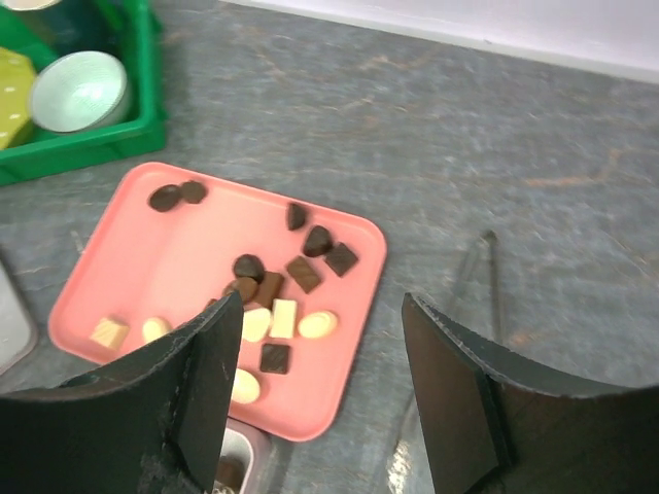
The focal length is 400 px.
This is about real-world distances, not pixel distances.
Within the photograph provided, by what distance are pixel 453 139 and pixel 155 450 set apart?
0.445 metres

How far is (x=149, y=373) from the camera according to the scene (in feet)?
0.259

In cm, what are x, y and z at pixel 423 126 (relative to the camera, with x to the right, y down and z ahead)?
(11.0, -14.0, 46.1)

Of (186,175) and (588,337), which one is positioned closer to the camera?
(588,337)

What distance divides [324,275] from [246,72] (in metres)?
0.288

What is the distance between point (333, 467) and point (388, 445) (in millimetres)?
53

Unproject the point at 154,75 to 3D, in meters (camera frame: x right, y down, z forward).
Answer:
(-0.202, -0.201, 0.467)

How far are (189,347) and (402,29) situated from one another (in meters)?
0.534

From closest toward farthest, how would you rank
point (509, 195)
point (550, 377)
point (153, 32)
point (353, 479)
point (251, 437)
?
point (550, 377)
point (251, 437)
point (353, 479)
point (509, 195)
point (153, 32)

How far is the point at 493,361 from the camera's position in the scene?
85mm

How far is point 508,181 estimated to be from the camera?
42.8 cm

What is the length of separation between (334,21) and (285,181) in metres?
0.247

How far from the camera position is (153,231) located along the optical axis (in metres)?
0.441

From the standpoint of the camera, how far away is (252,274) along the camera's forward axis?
399mm

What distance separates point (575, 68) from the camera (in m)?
0.471

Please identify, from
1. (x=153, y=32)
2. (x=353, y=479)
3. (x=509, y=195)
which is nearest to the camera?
(x=353, y=479)

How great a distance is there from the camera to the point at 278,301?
1.270 feet

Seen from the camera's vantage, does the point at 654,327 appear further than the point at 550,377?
Yes

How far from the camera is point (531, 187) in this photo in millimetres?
424

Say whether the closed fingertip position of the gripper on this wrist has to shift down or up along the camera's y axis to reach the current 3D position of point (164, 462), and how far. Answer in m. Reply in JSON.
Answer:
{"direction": "down", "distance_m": 0.021}

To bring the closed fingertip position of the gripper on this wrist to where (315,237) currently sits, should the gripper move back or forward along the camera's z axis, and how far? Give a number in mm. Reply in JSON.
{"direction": "forward", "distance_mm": 258}

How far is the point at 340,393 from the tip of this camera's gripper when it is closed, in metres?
0.238

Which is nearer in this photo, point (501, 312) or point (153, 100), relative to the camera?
point (501, 312)

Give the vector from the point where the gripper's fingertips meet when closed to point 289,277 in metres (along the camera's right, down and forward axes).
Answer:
(-0.036, 0.009, 0.261)

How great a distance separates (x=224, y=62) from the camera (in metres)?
0.518

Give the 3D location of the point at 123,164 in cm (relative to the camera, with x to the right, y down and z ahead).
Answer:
(-24.5, -10.0, 47.8)

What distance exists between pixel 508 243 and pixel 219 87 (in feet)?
1.270
